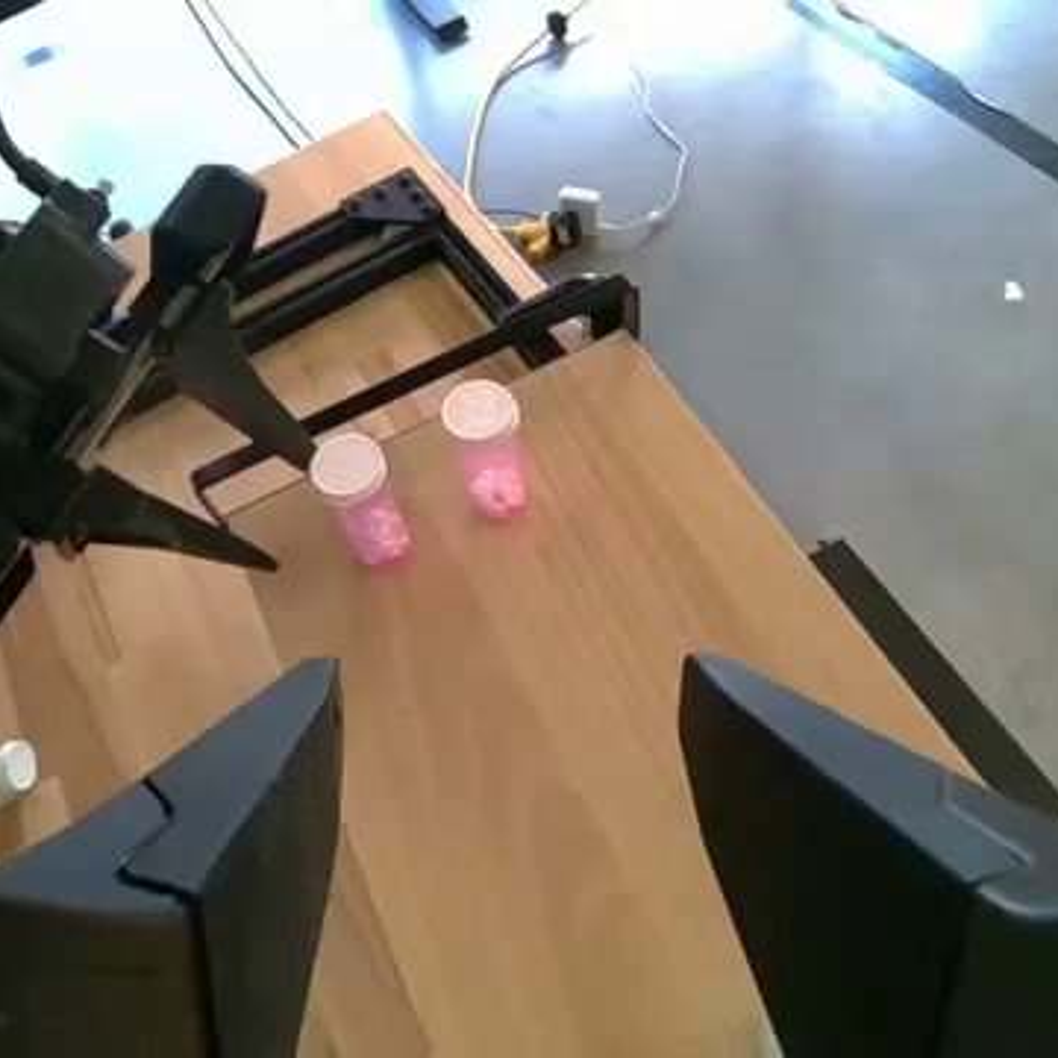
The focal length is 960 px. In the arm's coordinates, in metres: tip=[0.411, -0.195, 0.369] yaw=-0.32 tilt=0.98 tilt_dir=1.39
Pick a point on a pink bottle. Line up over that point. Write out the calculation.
Pink bottle: pixel (348, 459)
Where the gripper would land: (613, 1000)
Gap right in the picture ~ -0.075 m
Gap up in the picture ~ 0.170 m
Picture right, in the arm's axes = (cos(yaw), sin(yaw)) = (cos(-0.32), sin(-0.32)) = (0.949, -0.315)
Picture up, in the arm's axes = (-sin(yaw), cos(yaw)) = (0.315, 0.949)
Move = gap right * picture right + gap up * picture up = -0.075 * (0.949, -0.315) + 0.170 * (0.315, 0.949) = (-0.018, 0.185) m
Target = tip + move = (0.411, -0.195) + (-0.018, 0.185) = (0.393, -0.010) m
Length of the move = sqrt((-0.018)**2 + 0.185**2) = 0.186 m
Lined up already (within 0.02 m)? 0.186 >= 0.02, so no
